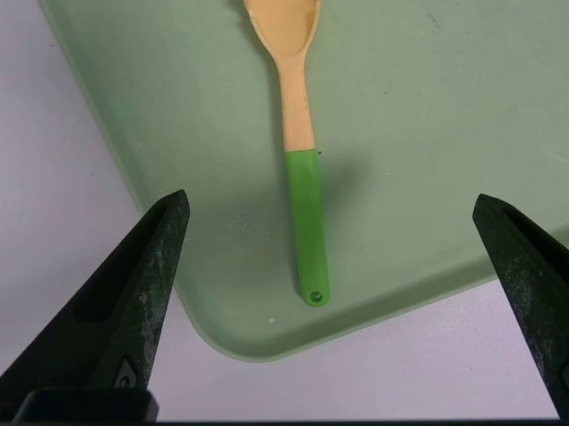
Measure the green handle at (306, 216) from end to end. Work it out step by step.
Actual size ≈ 7.5 cm
Endpoints: (300, 151), (316, 305)
Size in the image = sqrt((316 - 300)^2 + (305 - 151)^2) = 155 px
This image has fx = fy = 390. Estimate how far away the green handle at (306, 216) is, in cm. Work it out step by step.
Depth = focal length * actual size / size in the image = 390 * 7.5 / 155 = 18.9 cm
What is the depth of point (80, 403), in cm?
5.9
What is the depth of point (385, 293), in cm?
19.6
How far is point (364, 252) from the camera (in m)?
0.193
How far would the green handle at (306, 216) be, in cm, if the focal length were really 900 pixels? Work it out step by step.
Depth = focal length * actual size / size in the image = 900 * 7.5 / 155 = 43.5 cm
